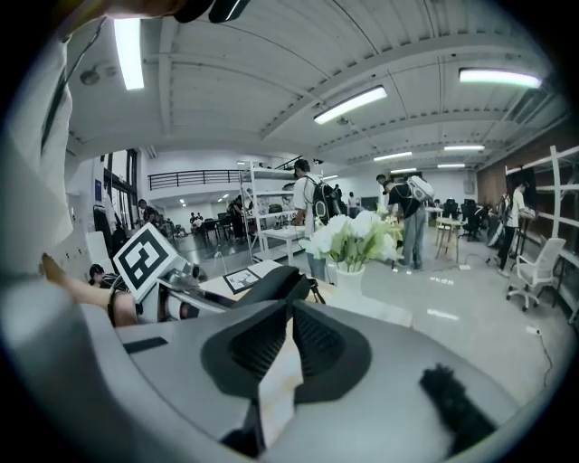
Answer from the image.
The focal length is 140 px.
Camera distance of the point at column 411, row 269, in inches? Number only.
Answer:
70.4
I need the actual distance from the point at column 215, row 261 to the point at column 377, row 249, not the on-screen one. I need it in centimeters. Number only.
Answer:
280.7
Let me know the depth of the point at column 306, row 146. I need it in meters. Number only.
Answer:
3.572
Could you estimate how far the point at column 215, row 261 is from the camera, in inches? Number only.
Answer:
95.6
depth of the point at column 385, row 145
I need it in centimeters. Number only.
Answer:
342.6
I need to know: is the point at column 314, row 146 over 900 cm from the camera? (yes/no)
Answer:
no
